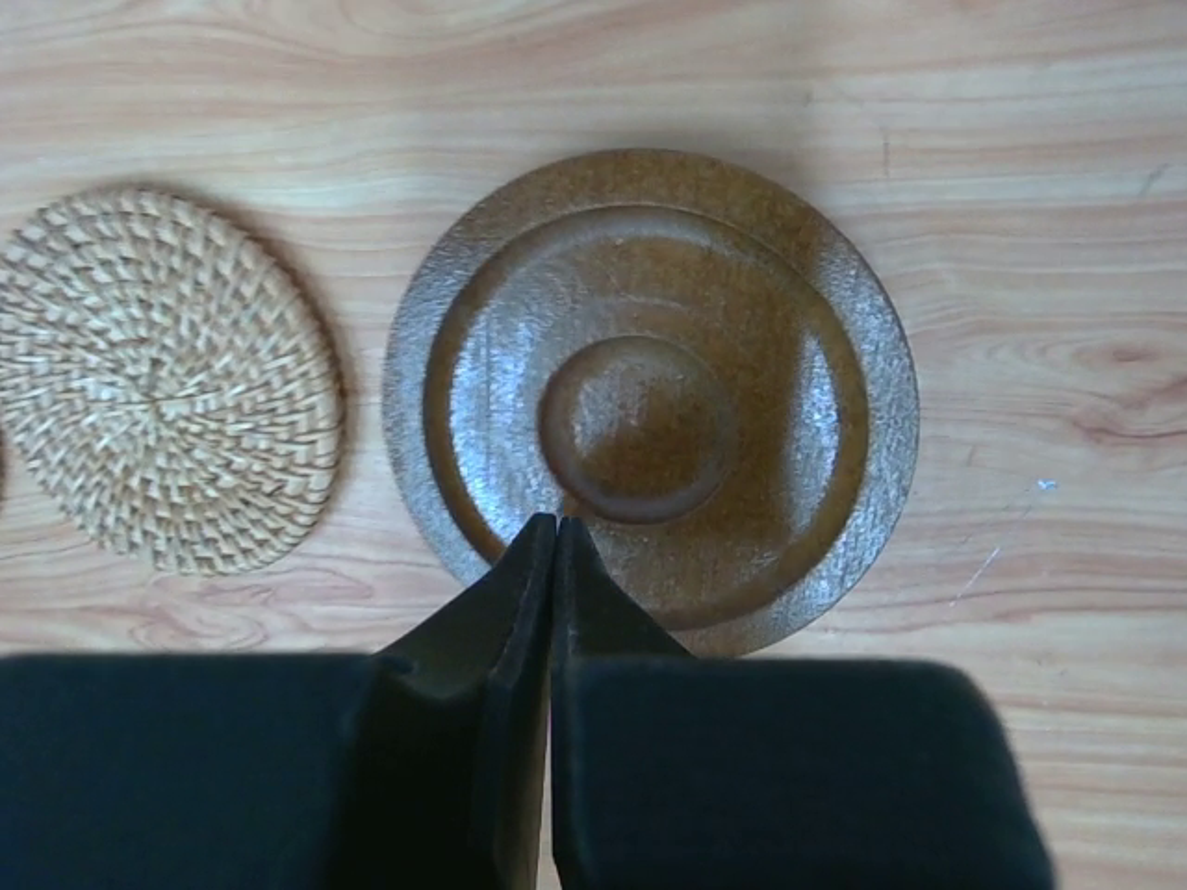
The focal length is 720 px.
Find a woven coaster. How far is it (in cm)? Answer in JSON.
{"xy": [167, 371], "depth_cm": 17.1}
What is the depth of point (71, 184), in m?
0.169
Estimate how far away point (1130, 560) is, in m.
0.145
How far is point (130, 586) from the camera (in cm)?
20.3
